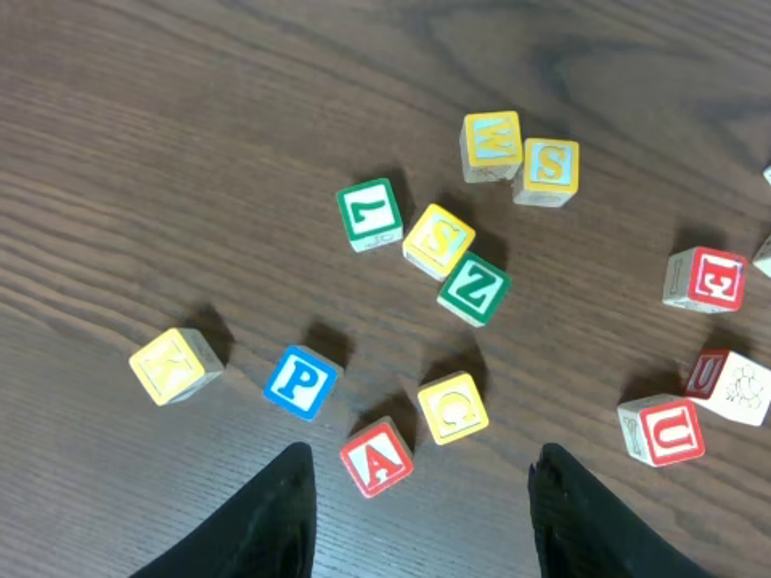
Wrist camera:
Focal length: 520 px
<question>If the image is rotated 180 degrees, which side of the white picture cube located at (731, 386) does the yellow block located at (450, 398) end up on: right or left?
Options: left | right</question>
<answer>right</answer>
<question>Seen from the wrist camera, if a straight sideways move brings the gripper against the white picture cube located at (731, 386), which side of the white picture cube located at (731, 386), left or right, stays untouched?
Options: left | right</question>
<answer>right</answer>
